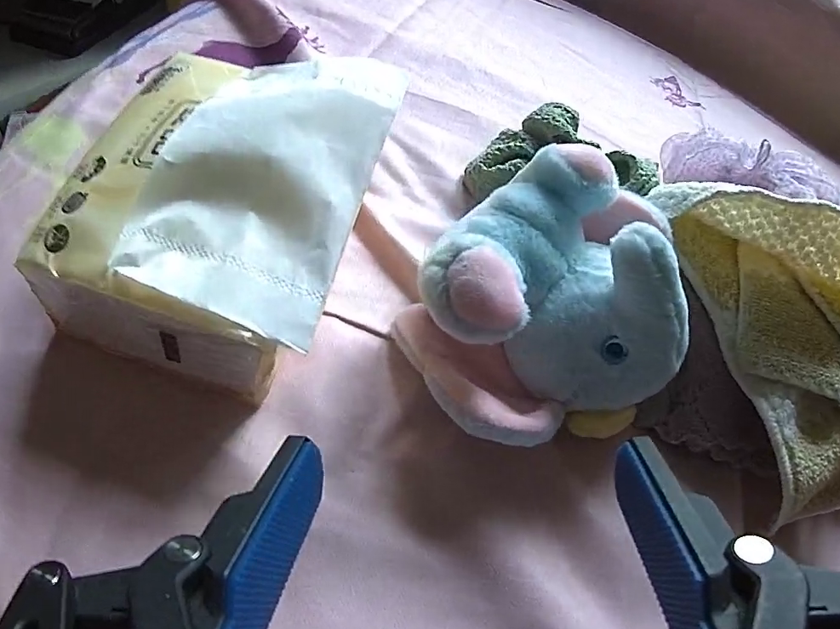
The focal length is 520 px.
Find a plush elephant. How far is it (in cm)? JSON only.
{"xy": [552, 313], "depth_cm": 17.4}
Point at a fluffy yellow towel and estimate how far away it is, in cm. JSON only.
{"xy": [817, 328], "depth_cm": 19.9}
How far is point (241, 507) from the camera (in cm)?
8.5
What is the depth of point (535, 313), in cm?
17.7
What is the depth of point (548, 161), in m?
0.180
